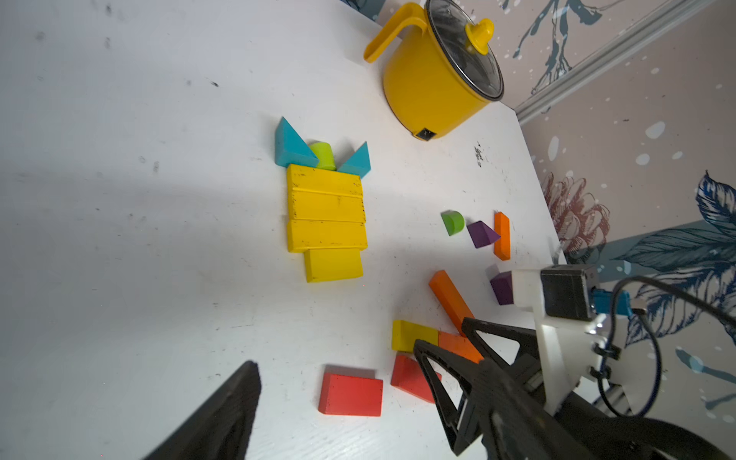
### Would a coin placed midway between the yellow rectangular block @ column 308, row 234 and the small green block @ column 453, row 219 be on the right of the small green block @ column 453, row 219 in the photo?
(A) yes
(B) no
(B)

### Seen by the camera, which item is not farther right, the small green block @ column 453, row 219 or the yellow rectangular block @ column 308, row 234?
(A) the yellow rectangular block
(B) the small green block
(A)

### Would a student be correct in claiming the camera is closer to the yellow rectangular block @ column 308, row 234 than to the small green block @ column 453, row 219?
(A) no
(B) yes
(B)

